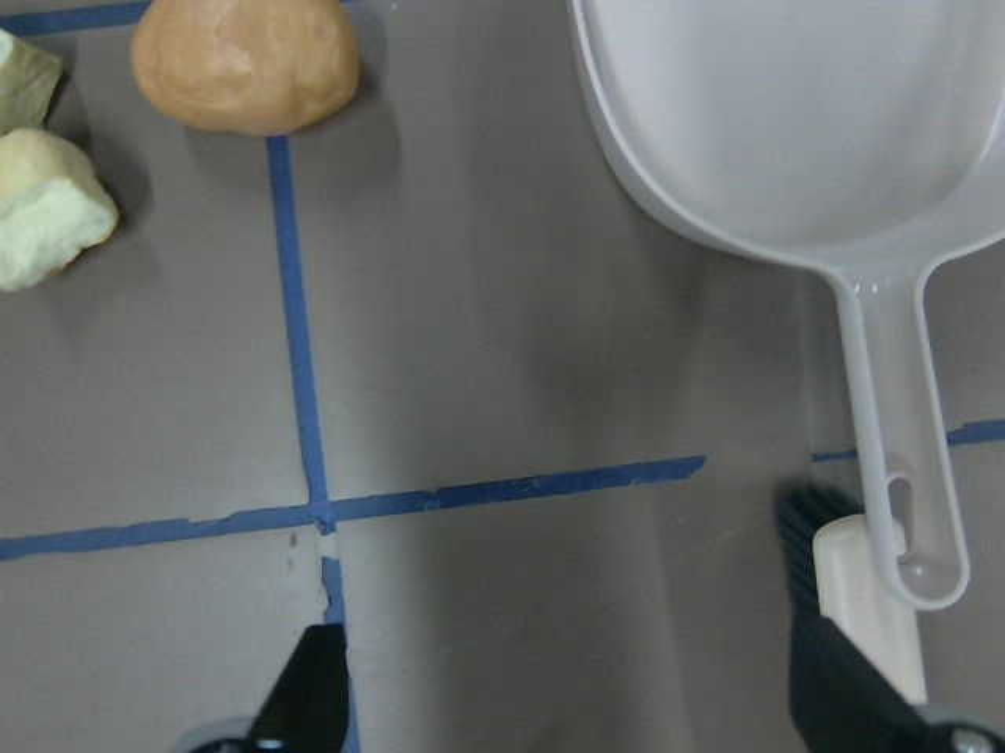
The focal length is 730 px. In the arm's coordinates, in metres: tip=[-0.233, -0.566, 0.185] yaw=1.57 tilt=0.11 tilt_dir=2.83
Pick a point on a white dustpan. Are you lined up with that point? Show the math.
White dustpan: pixel (811, 134)
Where the gripper would land: (522, 495)
Error right in the picture ≈ 0.141 m
Error up in the picture ≈ 0.171 m
Picture right, in the arm's axes = (cos(yaw), sin(yaw)) = (cos(1.57), sin(1.57)) = (0.001, 1.000)
Picture up, in the arm's axes = (-sin(yaw), cos(yaw)) = (-1.000, 0.001)
Move = error right × picture right + error up × picture up = 0.141 × (0.001, 1.000) + 0.171 × (-1.000, 0.001) = (-0.171, 0.141) m
Goal = tip + move = (-0.233, -0.566) + (-0.171, 0.141) = (-0.404, -0.425) m
Distance to move = √((-0.171)² + 0.141²) = 0.222 m
Lined up (within 0.02 m)? 0.222 ≥ 0.02, so no
